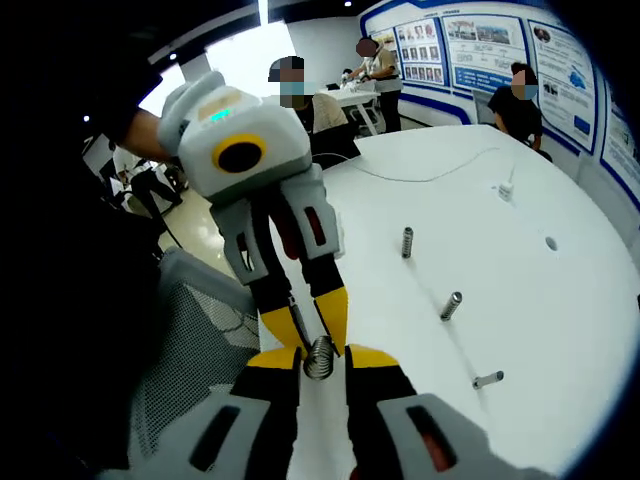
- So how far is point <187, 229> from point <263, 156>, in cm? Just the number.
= 257.4
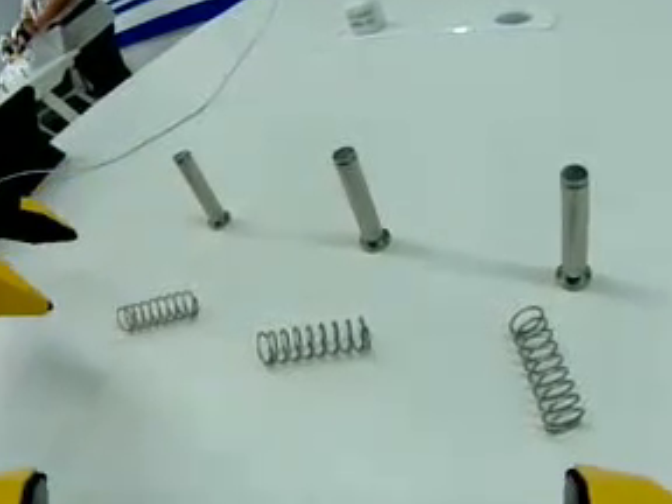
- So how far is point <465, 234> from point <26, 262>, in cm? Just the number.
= 39.9
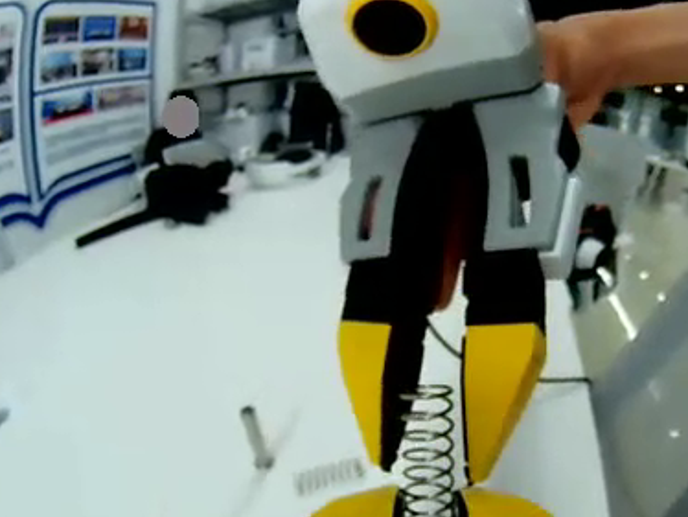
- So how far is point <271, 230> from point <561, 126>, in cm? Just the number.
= 69.6
